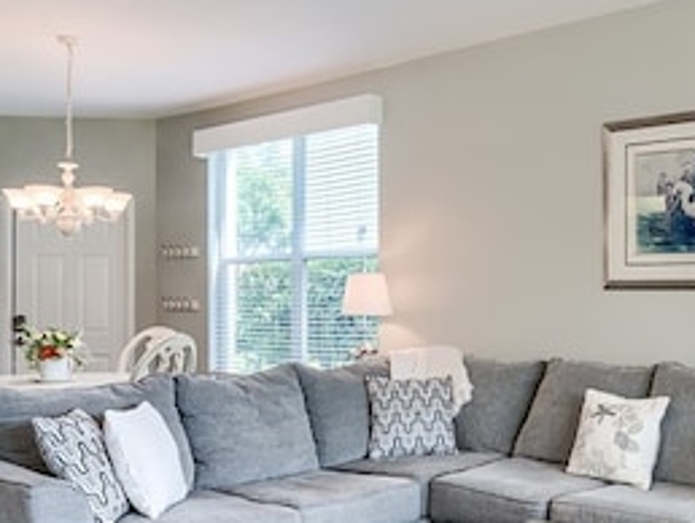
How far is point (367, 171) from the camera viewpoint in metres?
5.79

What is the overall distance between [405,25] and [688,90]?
156 cm

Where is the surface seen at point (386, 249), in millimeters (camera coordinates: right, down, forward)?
(272, -72, 5589)

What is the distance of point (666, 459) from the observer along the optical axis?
3.55 metres

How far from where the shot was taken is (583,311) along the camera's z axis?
14.5 ft

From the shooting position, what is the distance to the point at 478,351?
16.4ft

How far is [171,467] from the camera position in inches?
136

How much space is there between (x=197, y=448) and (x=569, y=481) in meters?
1.55

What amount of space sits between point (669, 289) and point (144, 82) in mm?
3844

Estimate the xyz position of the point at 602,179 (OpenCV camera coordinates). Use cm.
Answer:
(130, -42, 435)

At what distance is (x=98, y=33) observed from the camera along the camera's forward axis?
5.10 meters

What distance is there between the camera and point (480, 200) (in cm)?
498

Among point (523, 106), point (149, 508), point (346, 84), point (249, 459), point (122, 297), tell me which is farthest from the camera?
point (122, 297)

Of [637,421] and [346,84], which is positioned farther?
[346,84]

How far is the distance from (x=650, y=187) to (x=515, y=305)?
105 centimetres

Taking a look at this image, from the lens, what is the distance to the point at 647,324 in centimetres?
414

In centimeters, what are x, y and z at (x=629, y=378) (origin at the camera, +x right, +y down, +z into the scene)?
(132, 55, 393)

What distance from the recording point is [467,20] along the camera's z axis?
4610mm

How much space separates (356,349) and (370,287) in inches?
27.9

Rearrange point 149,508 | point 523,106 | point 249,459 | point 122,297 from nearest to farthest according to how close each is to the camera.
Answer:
point 149,508, point 249,459, point 523,106, point 122,297

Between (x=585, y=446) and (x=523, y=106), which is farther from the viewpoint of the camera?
(x=523, y=106)

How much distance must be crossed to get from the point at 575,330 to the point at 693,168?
3.45 feet

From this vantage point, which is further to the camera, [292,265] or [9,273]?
[9,273]
